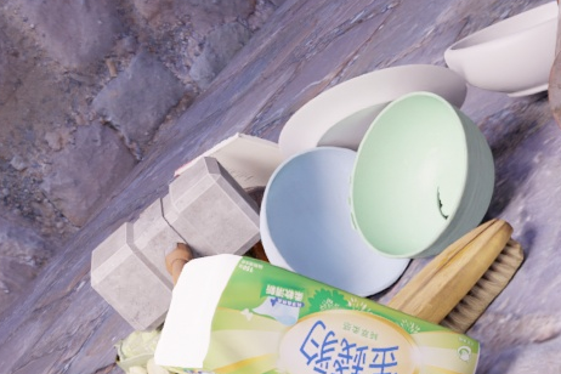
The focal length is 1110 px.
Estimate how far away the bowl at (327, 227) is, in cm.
105.8
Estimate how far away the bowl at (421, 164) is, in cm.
99.6
